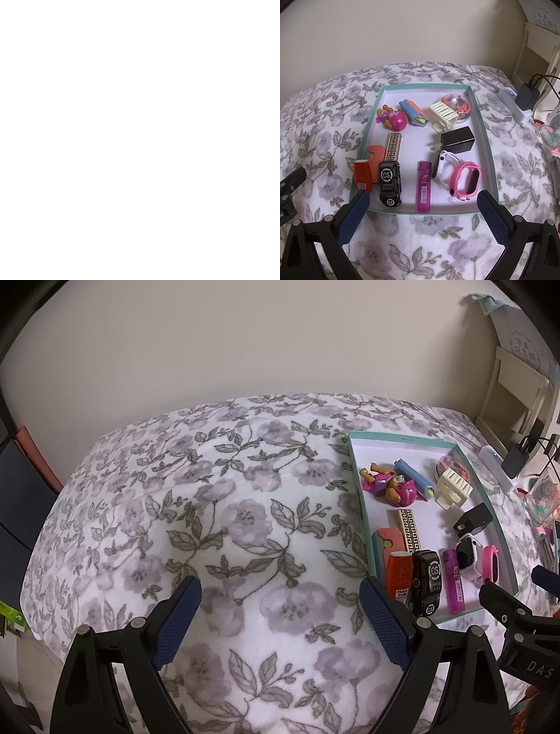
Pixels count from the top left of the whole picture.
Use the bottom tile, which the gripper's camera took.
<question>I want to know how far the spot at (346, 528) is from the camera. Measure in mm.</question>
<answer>259 mm or so.</answer>
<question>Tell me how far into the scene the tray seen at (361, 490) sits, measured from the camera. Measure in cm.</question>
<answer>Looks like 25.3 cm.</answer>
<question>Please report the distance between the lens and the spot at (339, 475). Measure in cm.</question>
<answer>It's roughly 30.9 cm from the lens.</answer>
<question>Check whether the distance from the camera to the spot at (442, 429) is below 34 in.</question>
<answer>yes</answer>
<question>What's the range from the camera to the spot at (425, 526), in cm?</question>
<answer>Roughly 24.1 cm from the viewpoint.</answer>
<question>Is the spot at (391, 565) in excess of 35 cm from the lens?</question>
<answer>no</answer>
